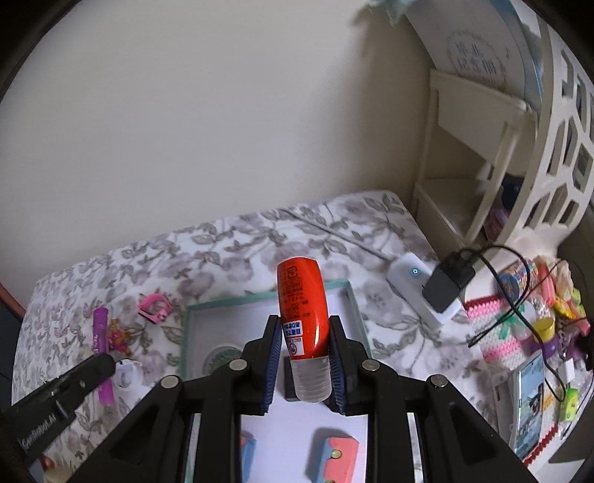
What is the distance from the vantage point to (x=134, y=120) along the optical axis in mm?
269

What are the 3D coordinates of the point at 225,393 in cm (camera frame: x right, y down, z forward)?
(-2.5, 4.3, 6.3)

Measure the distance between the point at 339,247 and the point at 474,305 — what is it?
0.24 m

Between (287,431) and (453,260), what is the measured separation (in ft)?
0.88

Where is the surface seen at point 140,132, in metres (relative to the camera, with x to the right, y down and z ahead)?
(-0.295, -0.238, 0.291)

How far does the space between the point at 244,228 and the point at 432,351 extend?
14.73 inches

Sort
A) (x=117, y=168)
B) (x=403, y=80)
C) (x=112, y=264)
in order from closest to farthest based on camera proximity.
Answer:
(x=403, y=80)
(x=117, y=168)
(x=112, y=264)

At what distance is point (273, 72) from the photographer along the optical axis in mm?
276

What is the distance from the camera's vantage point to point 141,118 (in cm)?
27.3

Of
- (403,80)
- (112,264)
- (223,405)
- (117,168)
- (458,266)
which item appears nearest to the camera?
(223,405)

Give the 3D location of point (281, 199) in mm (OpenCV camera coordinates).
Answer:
(-40, -128, 460)

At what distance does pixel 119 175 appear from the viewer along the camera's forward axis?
0.34 m

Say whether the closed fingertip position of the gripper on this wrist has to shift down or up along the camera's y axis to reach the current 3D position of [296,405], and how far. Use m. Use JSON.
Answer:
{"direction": "down", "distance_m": 0.128}

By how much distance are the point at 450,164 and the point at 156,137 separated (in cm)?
64.0

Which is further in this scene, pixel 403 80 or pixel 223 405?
pixel 403 80

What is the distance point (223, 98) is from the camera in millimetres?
293

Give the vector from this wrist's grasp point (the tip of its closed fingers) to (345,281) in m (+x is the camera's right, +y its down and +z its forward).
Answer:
(0.057, -0.011, 0.166)

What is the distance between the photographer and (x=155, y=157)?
0.34 m

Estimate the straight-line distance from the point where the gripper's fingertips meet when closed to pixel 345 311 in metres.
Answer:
0.18

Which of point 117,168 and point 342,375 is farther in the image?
point 117,168

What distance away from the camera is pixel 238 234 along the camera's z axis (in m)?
0.41

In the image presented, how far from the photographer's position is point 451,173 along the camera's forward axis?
456mm

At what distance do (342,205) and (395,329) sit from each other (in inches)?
10.28

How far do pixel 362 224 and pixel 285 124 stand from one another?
229mm

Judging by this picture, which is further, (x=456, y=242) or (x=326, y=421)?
(x=456, y=242)

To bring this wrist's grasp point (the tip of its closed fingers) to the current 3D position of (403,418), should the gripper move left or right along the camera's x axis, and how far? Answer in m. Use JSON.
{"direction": "right", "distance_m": 0.029}

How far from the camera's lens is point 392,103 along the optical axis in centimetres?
33.5
